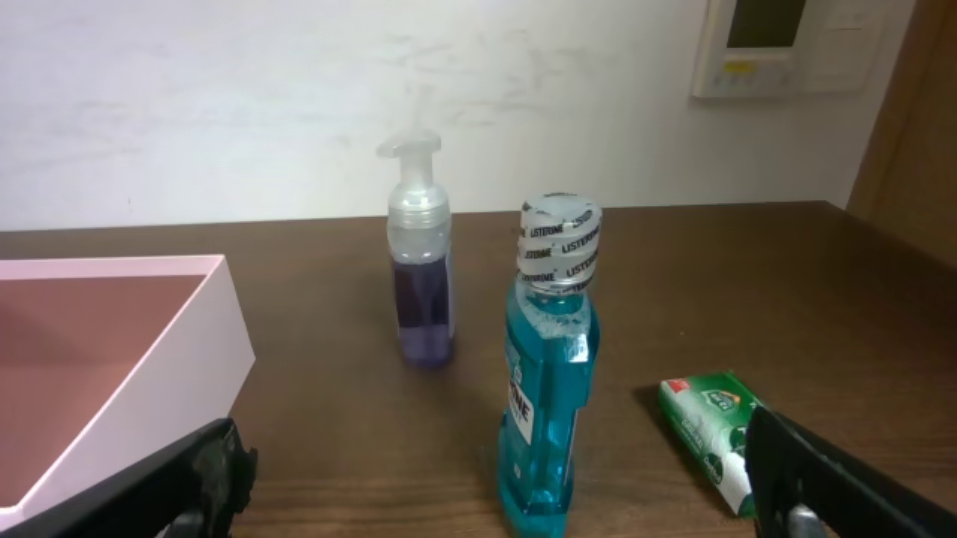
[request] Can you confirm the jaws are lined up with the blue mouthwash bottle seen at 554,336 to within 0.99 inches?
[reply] No.
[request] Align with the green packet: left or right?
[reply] right
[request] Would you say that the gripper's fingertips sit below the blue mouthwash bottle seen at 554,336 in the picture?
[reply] Yes.
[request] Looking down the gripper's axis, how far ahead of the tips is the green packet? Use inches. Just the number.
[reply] 6.4
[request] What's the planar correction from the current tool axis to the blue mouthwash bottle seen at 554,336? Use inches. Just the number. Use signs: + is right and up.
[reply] (1.2, -1.2)
